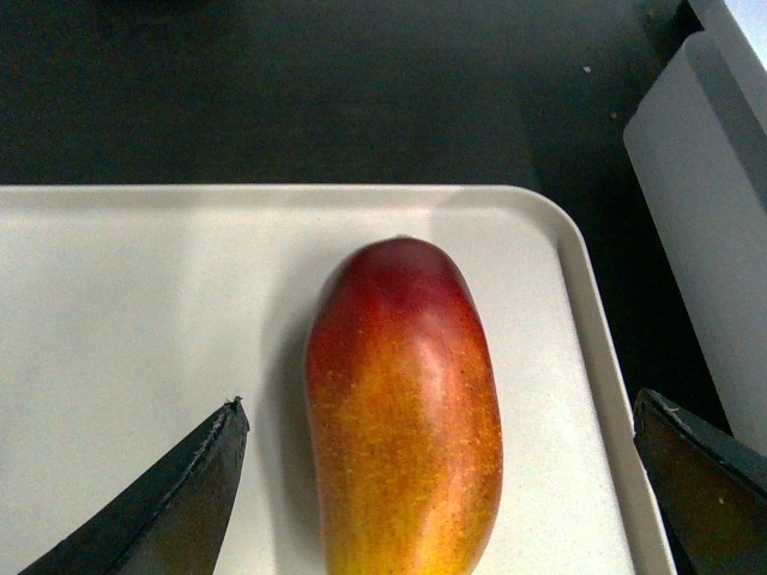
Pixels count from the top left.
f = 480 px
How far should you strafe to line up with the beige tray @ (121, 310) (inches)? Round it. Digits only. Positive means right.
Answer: -5
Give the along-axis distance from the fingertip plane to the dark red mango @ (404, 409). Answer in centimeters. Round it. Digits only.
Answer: 2
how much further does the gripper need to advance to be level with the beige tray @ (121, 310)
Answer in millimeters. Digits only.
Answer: 93
